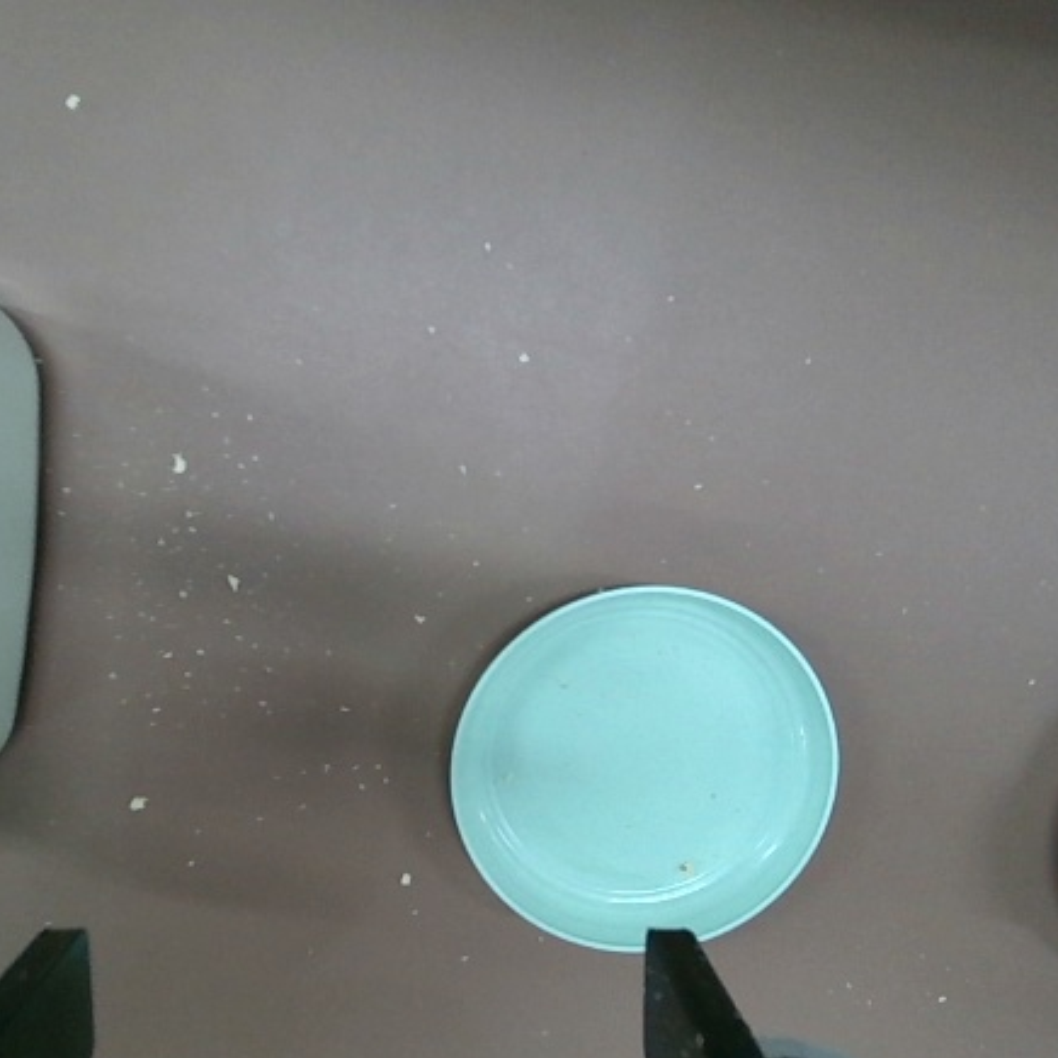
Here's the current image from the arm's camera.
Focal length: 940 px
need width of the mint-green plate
~7.8 inches
